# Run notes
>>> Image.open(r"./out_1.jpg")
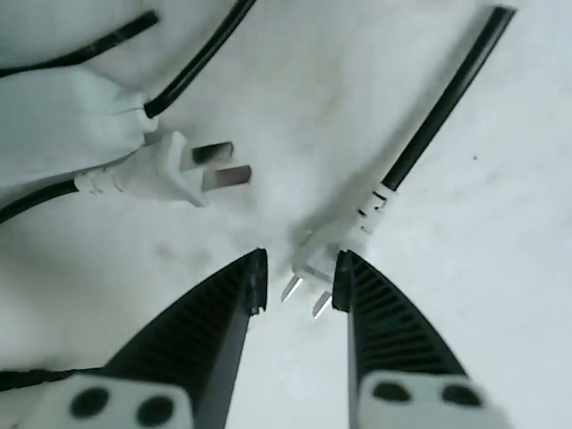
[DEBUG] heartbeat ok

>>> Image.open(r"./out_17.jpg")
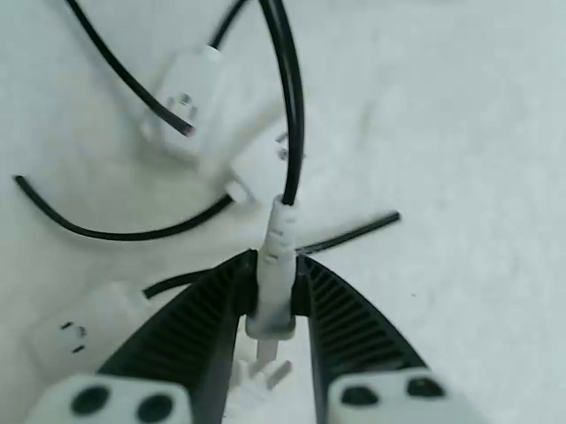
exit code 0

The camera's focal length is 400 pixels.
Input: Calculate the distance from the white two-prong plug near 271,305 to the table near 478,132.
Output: 0.150 metres.
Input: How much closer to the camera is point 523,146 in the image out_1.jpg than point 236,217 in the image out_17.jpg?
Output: 0.086 metres.
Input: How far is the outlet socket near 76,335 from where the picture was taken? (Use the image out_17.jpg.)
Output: 0.202 metres.
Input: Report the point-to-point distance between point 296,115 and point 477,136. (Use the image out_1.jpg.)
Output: 0.054 metres.
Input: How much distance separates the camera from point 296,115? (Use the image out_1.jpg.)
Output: 0.119 metres.
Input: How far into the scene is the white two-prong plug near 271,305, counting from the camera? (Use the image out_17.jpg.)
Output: 0.125 metres.
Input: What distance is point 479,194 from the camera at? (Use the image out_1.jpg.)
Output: 0.128 metres.
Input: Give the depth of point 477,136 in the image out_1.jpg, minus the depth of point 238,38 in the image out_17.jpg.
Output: -0.099 metres.
